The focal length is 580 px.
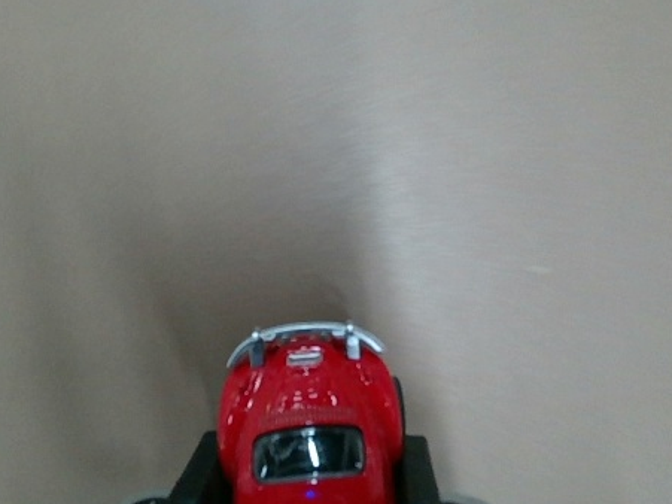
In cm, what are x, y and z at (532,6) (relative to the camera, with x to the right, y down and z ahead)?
(6.2, -7.8, 18.1)

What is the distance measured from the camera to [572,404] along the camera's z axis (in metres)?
0.187

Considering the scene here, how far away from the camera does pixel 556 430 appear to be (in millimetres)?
187

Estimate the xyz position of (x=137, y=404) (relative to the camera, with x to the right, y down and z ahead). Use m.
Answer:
(-0.062, 0.048, 0.181)

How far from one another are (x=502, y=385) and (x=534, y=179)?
6.7 centimetres

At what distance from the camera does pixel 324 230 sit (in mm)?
181

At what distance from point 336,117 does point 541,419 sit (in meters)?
0.119

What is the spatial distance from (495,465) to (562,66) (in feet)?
0.432

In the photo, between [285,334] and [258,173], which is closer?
[285,334]

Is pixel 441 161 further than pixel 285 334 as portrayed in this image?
Yes

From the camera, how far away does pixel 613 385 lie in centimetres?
18.7

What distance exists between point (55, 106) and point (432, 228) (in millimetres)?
121

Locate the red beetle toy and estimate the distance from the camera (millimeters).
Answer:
(309, 474), 128 millimeters

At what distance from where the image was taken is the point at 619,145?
184 mm

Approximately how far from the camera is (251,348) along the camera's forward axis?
0.497 ft

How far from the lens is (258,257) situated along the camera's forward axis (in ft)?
0.592

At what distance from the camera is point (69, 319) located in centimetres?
17.9
